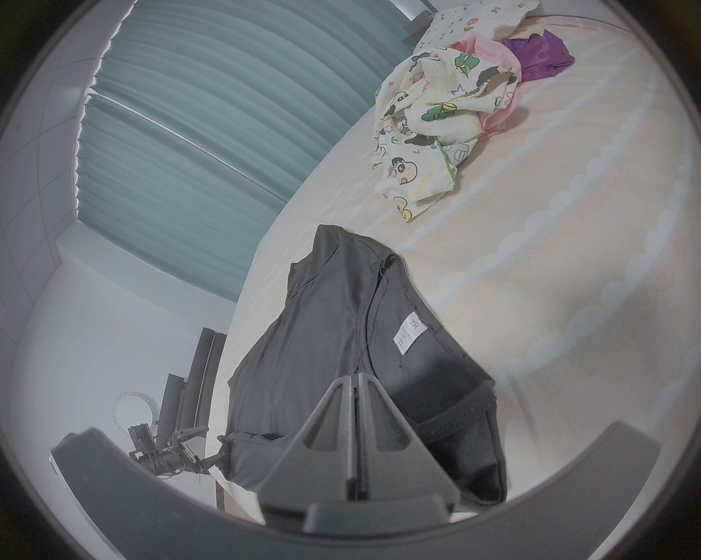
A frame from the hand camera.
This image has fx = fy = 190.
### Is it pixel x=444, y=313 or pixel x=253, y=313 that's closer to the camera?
Closer: pixel x=444, y=313

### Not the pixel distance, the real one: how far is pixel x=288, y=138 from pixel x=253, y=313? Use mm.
1298 mm

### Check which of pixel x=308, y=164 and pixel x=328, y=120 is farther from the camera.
Pixel x=308, y=164 sits farther back.

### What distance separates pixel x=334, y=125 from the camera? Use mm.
I'd say 1142 mm.

